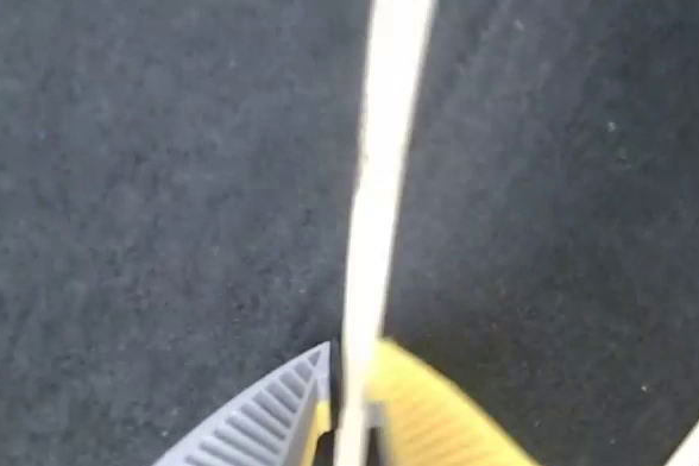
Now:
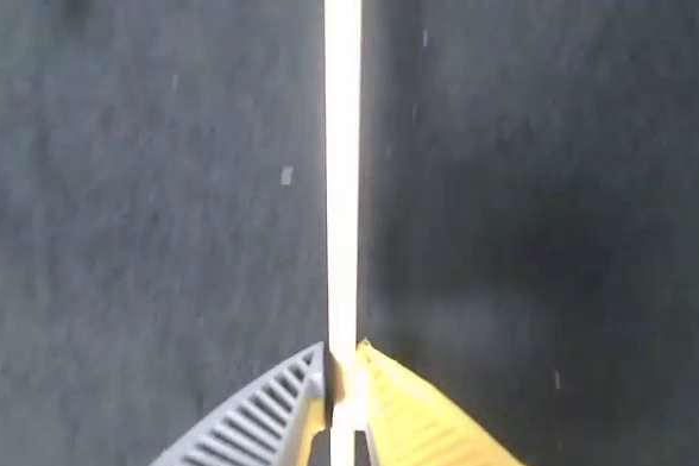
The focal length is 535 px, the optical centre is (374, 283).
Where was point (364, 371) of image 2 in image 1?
moved
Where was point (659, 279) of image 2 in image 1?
out of view
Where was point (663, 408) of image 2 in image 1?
out of view
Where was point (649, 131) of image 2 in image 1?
out of view
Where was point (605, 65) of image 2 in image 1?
out of view
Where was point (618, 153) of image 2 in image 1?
out of view
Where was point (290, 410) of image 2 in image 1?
on the gripper
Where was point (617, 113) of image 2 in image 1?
out of view
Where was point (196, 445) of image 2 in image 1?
on the gripper
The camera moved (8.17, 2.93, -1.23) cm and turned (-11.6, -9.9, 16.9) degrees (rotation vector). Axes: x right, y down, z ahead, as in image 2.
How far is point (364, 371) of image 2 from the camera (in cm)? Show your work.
Same point in image 1: it moved, so can't triangulate
Estimated depth ≈ 12.1 cm
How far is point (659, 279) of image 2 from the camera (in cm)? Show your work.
Same point in image 1: out of view, so can't triangulate
Estimated depth ≈ 13.9 cm
